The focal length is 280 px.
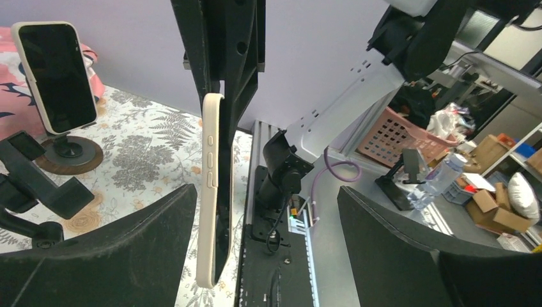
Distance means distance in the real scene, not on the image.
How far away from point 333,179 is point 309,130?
0.324 m

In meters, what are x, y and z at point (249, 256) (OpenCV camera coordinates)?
(-0.037, 0.164, 0.447)

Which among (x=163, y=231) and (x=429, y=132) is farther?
(x=429, y=132)

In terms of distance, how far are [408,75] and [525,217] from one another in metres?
3.218

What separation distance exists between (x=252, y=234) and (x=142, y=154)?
0.264 m

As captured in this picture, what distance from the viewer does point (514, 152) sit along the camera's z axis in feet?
11.016

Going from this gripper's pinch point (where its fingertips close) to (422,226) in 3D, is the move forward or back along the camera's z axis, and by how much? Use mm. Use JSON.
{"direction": "back", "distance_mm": 58}

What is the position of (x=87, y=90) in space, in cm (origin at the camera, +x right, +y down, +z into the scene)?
(-28.7, -10.2, 42.2)

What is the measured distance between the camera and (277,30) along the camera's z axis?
2.203 feet

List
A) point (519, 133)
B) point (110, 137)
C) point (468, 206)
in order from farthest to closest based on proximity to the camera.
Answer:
point (519, 133) → point (468, 206) → point (110, 137)

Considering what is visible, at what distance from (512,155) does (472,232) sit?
1502 millimetres

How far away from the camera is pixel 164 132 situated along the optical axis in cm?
60.6

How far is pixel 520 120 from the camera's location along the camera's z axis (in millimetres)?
3575

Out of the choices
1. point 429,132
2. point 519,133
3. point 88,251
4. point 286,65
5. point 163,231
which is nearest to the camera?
point 88,251

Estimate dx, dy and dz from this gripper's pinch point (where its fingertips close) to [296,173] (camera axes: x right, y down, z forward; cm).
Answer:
(4.2, 0.9, 31.1)

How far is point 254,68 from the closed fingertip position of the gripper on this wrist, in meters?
0.145

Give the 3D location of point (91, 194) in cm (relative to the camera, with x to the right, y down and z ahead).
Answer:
(-12.7, 2.7, 19.1)

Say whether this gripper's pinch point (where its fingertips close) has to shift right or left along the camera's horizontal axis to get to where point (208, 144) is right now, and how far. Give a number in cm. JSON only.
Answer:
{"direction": "left", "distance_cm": 4.4}

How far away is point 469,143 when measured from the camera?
12.250 feet

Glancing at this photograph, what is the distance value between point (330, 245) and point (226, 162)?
0.388 m

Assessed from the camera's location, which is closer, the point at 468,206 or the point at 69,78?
the point at 69,78

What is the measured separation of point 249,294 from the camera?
0.400 meters

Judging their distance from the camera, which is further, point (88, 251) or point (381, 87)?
point (381, 87)

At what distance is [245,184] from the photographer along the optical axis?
581 millimetres

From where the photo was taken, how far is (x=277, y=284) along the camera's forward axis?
427 mm

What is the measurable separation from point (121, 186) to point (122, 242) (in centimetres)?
43.6

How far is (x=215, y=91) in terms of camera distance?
0.241 meters
